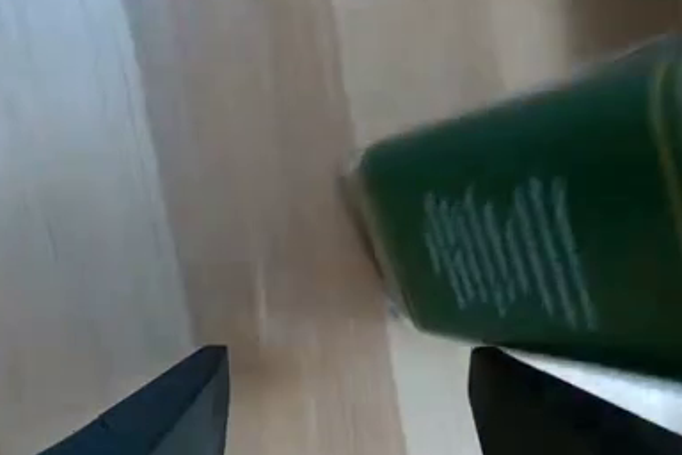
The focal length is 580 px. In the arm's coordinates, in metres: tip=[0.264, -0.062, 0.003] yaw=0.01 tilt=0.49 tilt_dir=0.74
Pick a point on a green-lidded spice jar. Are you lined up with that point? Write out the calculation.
Green-lidded spice jar: pixel (610, 221)
Spot straight below the gripper: (312, 351)
Offset right in the image ≈ 0.011 m
Offset up in the image ≈ 0.026 m
Image right, in the arm's axes = (cos(yaw), sin(yaw)) = (cos(0.01), sin(0.01)) = (1.000, 0.010)
Image up, in the arm's axes = (-sin(yaw), cos(yaw)) = (-0.010, 1.000)
Move = offset right · image right + offset up · image up = 0.011 · (1.000, 0.010) + 0.026 · (-0.010, 1.000) = (0.011, 0.026) m
New position = tip + move = (0.264, -0.062) + (0.011, 0.026) = (0.275, -0.036) m
Distance to move = √(0.011² + 0.026²) = 0.028 m
Lined up (within 0.02 m)? 0.028 ≥ 0.02, so no
